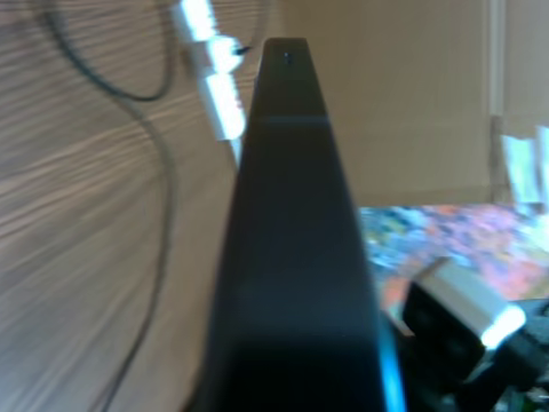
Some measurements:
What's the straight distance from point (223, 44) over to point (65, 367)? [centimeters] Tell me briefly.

The actual distance between point (223, 44) and point (65, 367) is close to 44.0 centimeters.

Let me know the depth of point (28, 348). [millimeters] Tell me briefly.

The distance between the lens and point (28, 348) is 331 millimeters.

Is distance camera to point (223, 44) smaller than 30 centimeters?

no

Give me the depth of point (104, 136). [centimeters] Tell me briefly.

The z-distance from the camera to point (104, 136) is 41.3 centimeters.

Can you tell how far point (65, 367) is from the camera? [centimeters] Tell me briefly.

In camera coordinates, point (65, 367) has a depth of 36.1 centimeters.

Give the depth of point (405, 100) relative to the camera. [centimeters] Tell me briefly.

The camera is separated from point (405, 100) by 84.9 centimeters.

